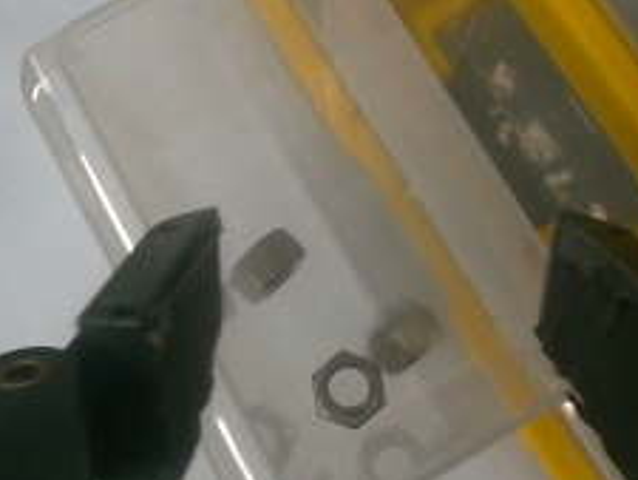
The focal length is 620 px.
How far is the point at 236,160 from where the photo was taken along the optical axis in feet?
1.085

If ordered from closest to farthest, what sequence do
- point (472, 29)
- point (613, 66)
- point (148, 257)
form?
point (148, 257) < point (613, 66) < point (472, 29)

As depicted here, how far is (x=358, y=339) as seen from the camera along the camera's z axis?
0.316 metres

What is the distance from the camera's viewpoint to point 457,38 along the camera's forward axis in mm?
220

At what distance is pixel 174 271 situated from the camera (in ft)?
0.266

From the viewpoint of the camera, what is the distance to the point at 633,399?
0.076 metres

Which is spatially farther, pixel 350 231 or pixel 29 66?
pixel 350 231

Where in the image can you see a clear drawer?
(290,211)

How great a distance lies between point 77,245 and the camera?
0.325 metres

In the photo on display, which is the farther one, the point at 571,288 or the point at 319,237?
the point at 319,237

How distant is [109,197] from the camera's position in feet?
0.406

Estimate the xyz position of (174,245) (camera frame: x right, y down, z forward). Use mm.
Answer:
(-21, 1, 88)

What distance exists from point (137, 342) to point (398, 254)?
0.259 m

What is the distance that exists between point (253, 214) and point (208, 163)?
3.7cm

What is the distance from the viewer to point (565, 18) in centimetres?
11.3

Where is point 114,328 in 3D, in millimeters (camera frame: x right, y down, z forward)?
(-23, 10, 70)

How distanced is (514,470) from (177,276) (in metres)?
0.274
